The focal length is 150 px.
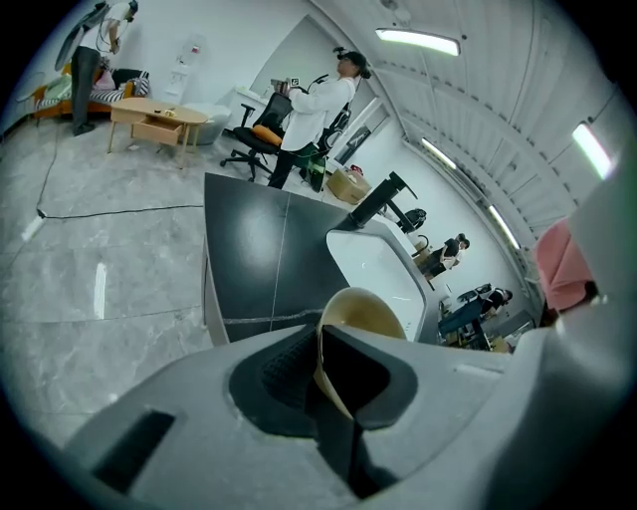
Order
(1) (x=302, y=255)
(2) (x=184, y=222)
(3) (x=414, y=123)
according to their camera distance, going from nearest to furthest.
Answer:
(1) (x=302, y=255)
(2) (x=184, y=222)
(3) (x=414, y=123)

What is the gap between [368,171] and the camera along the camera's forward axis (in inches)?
184.44

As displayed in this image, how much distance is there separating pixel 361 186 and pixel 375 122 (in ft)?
7.785

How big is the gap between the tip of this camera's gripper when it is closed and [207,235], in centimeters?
14.8

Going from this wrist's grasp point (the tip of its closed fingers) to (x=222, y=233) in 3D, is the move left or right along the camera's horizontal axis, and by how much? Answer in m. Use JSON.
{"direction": "left", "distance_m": 0.117}

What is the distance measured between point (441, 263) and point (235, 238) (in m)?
4.194

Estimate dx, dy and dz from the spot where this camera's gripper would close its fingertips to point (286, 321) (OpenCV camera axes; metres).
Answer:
(-0.040, 0.017, 0.028)

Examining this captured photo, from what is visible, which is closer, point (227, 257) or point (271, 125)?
point (227, 257)

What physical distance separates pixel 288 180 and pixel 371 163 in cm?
366.7

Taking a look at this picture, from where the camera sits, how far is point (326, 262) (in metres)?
0.239

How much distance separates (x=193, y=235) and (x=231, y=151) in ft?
5.220

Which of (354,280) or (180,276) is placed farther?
(180,276)

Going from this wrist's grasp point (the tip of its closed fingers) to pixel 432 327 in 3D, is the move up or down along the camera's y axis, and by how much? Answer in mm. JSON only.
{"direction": "down", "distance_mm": 185}

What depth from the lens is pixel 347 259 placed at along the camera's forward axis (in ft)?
0.954

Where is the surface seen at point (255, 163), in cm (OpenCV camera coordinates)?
(-80.0, -109.6, 166.4)

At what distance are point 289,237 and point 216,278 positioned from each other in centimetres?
11.7

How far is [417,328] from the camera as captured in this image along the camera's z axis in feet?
1.052

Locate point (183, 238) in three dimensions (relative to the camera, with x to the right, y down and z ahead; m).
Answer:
(-0.899, -0.079, 0.800)

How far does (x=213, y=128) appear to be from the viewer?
1.319 metres

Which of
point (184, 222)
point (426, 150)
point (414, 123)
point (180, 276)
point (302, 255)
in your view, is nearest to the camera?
point (302, 255)

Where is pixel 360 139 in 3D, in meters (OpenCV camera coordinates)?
(1.288, -3.380, 3.893)

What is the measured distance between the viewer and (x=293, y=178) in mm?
2384

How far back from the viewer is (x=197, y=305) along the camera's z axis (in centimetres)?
67.8

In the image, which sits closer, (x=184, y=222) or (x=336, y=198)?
(x=184, y=222)

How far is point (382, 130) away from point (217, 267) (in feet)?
18.052

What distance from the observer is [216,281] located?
0.395ft

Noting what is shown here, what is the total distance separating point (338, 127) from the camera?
1.023m
